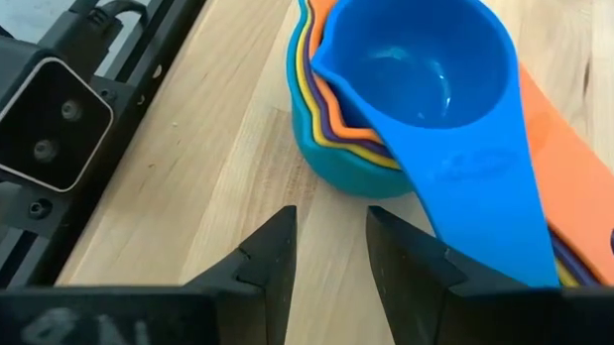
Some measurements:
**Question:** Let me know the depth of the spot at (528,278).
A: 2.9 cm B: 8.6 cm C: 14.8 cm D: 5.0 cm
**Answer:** B

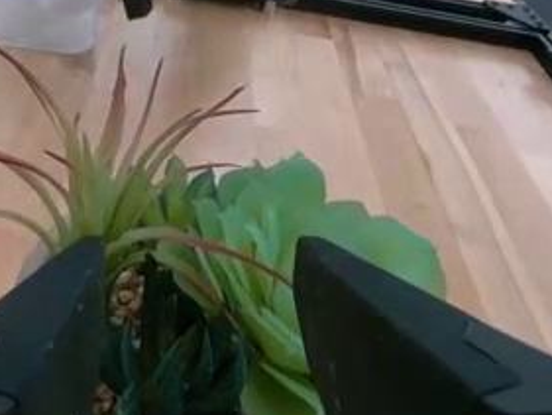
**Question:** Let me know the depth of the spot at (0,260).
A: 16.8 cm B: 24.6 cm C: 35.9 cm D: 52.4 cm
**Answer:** C

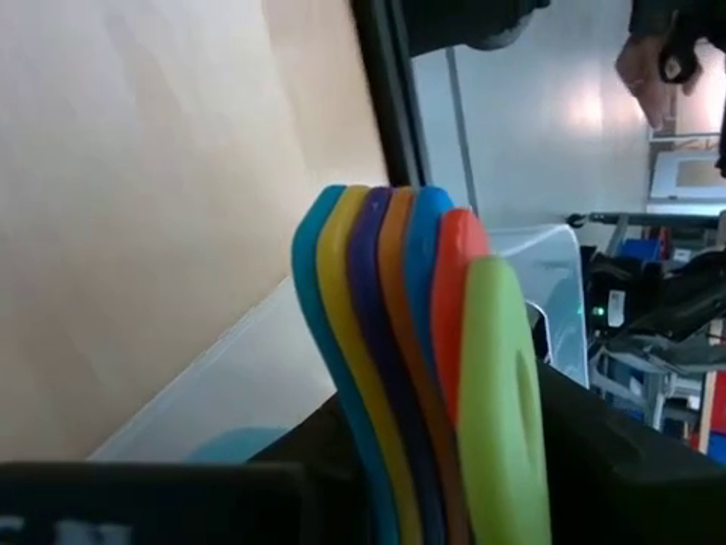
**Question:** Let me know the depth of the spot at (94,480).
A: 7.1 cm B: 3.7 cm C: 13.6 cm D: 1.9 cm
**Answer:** B

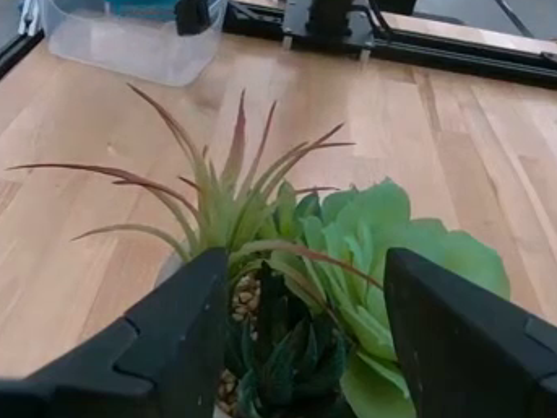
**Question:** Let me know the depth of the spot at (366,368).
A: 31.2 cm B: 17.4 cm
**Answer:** B

